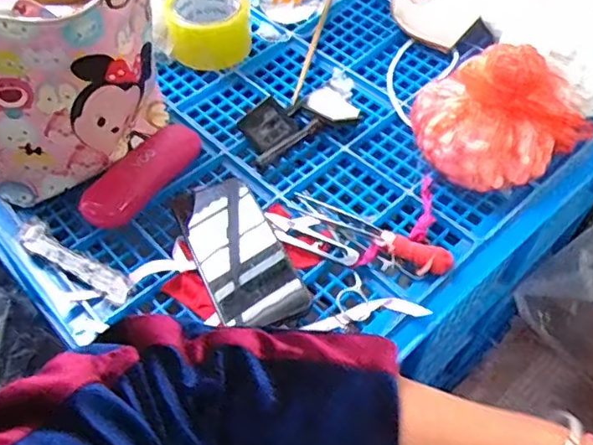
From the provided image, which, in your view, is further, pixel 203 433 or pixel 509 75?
pixel 509 75

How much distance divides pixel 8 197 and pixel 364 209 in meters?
0.349

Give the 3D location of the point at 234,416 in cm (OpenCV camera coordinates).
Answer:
(-3.3, 10.2, 30.5)

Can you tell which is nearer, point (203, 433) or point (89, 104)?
point (203, 433)

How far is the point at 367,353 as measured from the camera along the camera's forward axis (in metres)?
0.325

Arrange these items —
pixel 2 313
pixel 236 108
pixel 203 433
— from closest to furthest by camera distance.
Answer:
1. pixel 203 433
2. pixel 236 108
3. pixel 2 313

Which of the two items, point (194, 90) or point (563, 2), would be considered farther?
point (194, 90)

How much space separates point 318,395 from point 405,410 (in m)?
0.045

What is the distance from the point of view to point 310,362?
0.317 metres

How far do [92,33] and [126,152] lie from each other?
0.470 ft

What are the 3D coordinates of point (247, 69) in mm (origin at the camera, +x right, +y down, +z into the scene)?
(-59, -182, 703)

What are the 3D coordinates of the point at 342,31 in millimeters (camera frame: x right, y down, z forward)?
(56, -238, 744)

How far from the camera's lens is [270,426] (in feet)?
1.000

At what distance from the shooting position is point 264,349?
1.060 ft

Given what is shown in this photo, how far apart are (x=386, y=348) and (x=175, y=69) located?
0.495 m

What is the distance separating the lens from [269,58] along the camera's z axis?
0.715m

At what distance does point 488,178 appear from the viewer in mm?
555

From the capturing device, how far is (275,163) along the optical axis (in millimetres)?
616

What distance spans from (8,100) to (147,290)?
0.208 m

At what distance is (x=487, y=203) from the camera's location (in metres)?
0.585

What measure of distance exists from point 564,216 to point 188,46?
1.614ft

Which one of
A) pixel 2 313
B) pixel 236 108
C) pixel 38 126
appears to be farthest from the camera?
pixel 2 313

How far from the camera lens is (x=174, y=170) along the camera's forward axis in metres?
0.596
